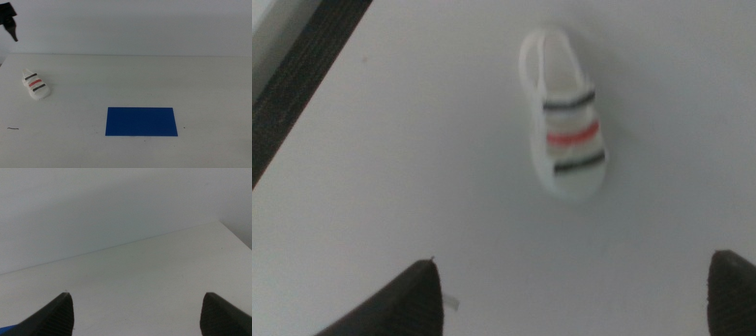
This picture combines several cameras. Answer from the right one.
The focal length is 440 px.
The shoe at 564,115, the dark strip at 301,66: which is nearer to the fingertips?
the shoe
